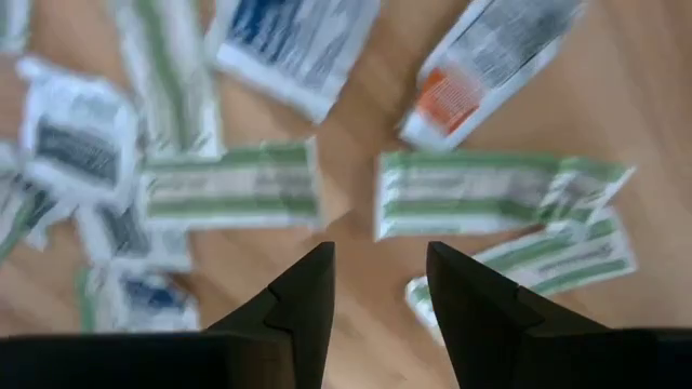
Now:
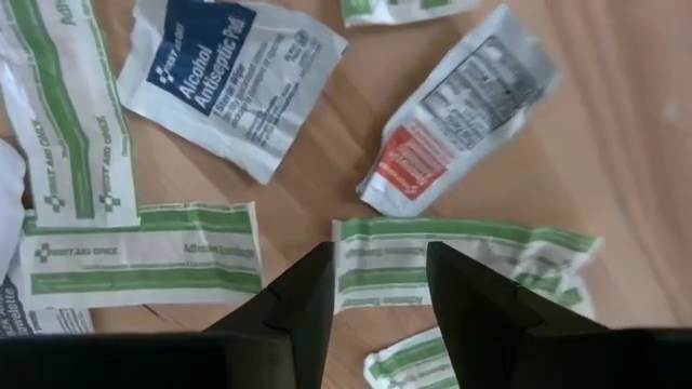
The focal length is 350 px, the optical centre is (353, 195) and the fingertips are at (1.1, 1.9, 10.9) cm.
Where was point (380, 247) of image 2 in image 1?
[419, 179]
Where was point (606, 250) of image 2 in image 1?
[638, 179]
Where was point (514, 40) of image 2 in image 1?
out of view
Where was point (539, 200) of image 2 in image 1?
[567, 132]
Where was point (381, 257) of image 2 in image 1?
[419, 189]
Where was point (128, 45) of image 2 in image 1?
[213, 7]
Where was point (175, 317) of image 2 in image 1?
[251, 241]
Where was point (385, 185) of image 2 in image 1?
[423, 121]
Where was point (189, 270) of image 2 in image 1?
[261, 200]
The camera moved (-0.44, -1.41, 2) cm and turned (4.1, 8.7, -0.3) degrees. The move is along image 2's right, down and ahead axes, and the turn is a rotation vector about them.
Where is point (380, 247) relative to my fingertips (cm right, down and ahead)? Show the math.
In image 1: (419, 179)
Lens distortion: small
With the camera's turn undone = (419, 179) rotated by (-4.1, -8.7, 0.3) degrees = (365, 204)
Parallax in y = 204 - 247 = -43 px
Pixels from centre = 204 - 195 = 9 px
Depth = (focal length * move down - pixels from centre * move ahead) / parallax = (350 * (-1.41) - 9 * 2) / (-43) = (-493.5 - 18) / (-43) = -511.5 / (-43) = 11.9 cm
Right of the camera = (x - centre x) * depth / focal length = (380 - 353) * 11.9 / 350 = 0.9 cm
Down from the camera = (y - centre y) * depth / focal length = (247 - 195) * 11.9 / 350 = 1.8 cm
From the fingertips = (right, down, depth) - fingertips = (0.9, 1.8, 11.9) - (1.1, 1.9, 10.9) = (-0.2, -0.1, 1.0) cm
Between the fingers? maybe
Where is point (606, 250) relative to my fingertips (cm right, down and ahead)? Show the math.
In image 1: (638, 179)
Lens distortion: small
With the camera's turn undone = (638, 179) rotated by (-4.1, -8.7, 0.3) degrees = (559, 206)
Parallax in x = 559 - 606 = -47 px
Pixels from centre = 559 - 353 = 206 px
Depth = (focal length * move right - pixels from centre * move ahead) / parallax = (350 * (-0.44) - 206 * 2) / (-47) = (-154 - 412) / (-47) = -566 / (-47) = 12.0 cm
Right of the camera = (x - centre x) * depth / focal length = (606 - 353) * 12.0 / 350 = 8.7 cm
Down from the camera = (y - centre y) * depth / focal length = (250 - 195) * 12.0 / 350 = 1.9 cm
From the fingertips = (right, down, depth) - fingertips = (8.7, 1.9, 12.0) - (1.1, 1.9, 10.9) = (7.6, 0.0, 1.1) cm
Between the fingers? no
